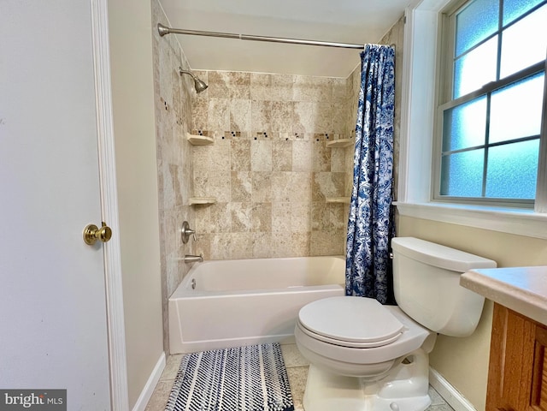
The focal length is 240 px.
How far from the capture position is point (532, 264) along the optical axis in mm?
832

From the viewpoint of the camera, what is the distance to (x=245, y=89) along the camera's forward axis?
219 centimetres

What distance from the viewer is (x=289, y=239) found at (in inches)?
92.5

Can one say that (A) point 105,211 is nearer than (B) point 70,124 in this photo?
No

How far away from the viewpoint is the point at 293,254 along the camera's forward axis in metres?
2.37

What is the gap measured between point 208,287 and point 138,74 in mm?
1665

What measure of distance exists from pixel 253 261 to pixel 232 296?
713mm

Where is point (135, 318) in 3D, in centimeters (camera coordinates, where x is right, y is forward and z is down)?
(-62, 107, 51)

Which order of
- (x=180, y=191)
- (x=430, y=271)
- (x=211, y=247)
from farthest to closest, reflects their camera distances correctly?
(x=211, y=247) → (x=180, y=191) → (x=430, y=271)

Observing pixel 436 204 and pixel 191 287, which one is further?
pixel 191 287

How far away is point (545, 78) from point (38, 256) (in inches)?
63.3

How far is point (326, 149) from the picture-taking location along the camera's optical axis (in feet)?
7.70

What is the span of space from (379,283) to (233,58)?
1.98m

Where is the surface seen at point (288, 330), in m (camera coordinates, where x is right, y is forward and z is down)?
(0.10, 1.64, 0.85)

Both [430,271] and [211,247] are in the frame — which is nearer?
[430,271]

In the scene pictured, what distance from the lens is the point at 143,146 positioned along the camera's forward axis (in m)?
1.18

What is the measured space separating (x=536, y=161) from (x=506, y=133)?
0.19m

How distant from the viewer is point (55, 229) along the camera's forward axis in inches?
24.6

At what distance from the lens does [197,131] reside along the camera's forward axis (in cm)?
218

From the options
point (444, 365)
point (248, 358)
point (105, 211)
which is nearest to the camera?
point (105, 211)

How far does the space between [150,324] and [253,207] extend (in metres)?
1.28

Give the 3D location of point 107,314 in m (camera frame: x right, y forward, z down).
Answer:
(-0.59, 0.85, 0.39)

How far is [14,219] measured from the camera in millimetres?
517
